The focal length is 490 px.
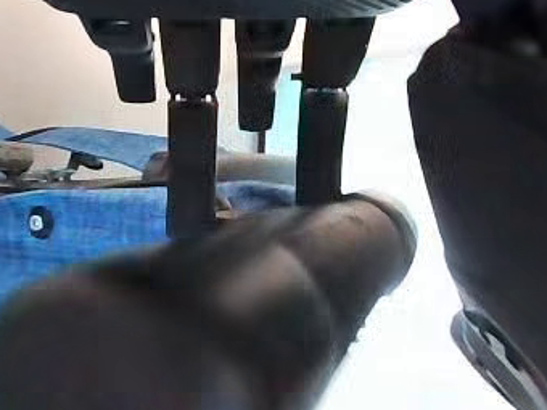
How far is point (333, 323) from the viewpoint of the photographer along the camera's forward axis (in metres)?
0.070

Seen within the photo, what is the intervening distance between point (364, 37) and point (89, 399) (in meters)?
0.097

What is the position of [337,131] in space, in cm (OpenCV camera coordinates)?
(1.7, -2.0, 13.4)

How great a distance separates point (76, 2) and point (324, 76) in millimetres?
73

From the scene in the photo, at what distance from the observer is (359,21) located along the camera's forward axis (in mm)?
109

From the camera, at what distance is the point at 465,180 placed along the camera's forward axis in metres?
0.074

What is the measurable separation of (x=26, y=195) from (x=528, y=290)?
0.690 ft

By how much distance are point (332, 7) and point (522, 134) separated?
1.30 inches

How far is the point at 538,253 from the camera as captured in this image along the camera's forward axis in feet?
0.226

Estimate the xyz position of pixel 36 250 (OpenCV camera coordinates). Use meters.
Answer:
(-0.108, 0.020, 0.215)

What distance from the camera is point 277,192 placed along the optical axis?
167 millimetres

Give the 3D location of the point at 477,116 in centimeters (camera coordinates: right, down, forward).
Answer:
(2.7, -1.2, 6.7)

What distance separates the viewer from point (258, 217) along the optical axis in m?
0.094

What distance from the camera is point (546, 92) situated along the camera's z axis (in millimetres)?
58

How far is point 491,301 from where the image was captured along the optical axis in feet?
0.265

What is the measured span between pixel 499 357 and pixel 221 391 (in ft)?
0.182

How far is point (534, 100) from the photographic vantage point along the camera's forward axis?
6.0cm

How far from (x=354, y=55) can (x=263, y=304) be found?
3.24 inches
